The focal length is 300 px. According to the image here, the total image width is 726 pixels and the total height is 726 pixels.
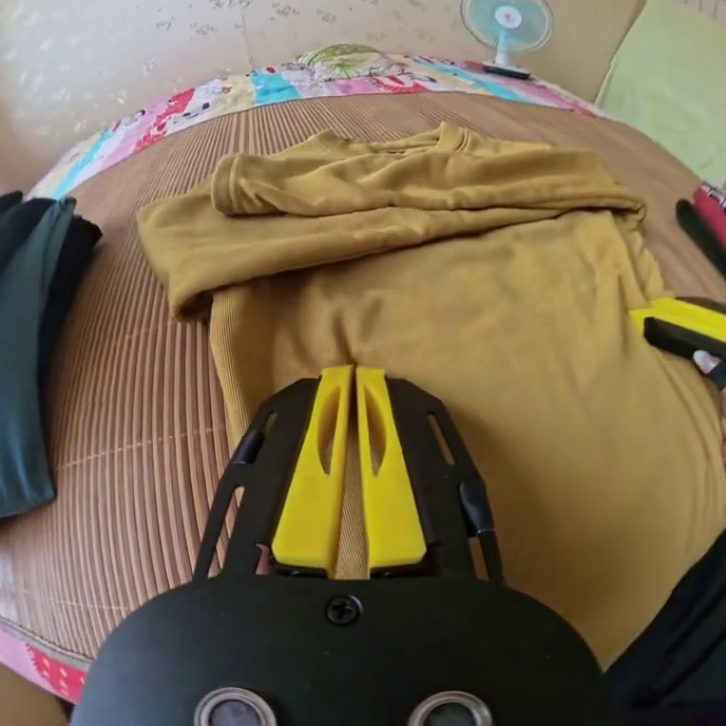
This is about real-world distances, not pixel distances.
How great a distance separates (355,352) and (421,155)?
247mm

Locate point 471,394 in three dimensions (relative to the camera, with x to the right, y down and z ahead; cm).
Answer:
(7.3, 2.1, 19.4)

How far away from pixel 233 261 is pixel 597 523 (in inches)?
12.33

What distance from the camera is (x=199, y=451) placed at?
17.5 centimetres

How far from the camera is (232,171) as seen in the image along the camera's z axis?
0.805 ft

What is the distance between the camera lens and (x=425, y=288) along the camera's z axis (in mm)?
237

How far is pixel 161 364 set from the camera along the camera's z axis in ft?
0.685

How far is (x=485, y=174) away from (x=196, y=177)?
41.1 centimetres

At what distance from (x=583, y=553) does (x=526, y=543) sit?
45 millimetres

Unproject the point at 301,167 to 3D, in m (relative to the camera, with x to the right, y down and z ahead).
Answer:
(-0.069, -0.226, 0.298)

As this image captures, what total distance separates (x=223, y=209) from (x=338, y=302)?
154 mm

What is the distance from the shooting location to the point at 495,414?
186mm

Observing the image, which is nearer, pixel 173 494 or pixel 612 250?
pixel 173 494

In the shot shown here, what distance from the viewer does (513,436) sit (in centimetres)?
17.7

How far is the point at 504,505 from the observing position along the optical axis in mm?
152

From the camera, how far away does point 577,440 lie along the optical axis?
17.4cm

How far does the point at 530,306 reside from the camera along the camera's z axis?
23.3 cm

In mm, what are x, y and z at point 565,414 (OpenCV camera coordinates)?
(146, 35, 185)

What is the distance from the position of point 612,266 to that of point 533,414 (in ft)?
0.645

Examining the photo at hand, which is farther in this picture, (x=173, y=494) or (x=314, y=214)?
(x=314, y=214)

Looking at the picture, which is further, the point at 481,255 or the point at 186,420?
the point at 481,255
